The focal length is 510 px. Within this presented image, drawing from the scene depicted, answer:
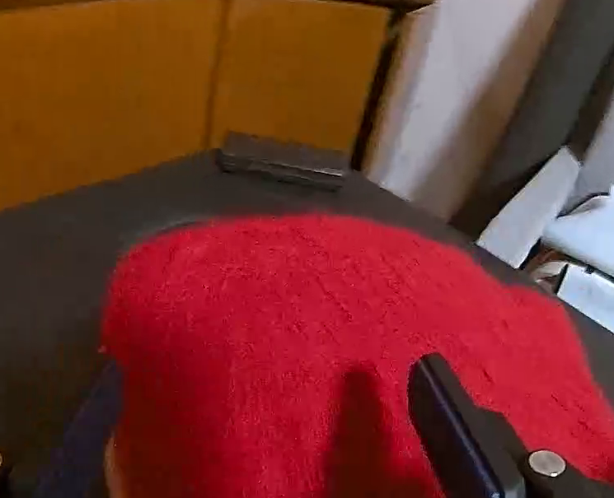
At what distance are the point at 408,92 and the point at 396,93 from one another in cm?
9.8

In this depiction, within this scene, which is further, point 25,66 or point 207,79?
point 207,79

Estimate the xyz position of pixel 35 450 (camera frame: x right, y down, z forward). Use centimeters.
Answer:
(-5.0, 3.9, 8.1)

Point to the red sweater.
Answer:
(316, 348)

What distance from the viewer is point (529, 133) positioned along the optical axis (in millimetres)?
939

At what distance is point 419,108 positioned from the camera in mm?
1321

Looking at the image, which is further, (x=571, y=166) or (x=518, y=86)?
(x=518, y=86)

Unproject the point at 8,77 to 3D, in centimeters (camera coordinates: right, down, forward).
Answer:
(-35.7, -20.4, 50.7)

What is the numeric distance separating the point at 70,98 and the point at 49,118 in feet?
0.125

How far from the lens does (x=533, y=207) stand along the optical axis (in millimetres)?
724

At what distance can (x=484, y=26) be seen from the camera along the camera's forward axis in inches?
43.99

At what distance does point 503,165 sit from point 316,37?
0.464 meters

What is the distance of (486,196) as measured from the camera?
3.402 feet

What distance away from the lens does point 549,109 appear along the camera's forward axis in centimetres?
89.8

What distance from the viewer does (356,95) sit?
3.562ft

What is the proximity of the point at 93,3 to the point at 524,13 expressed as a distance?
0.973 m

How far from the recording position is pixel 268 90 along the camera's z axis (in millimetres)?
869
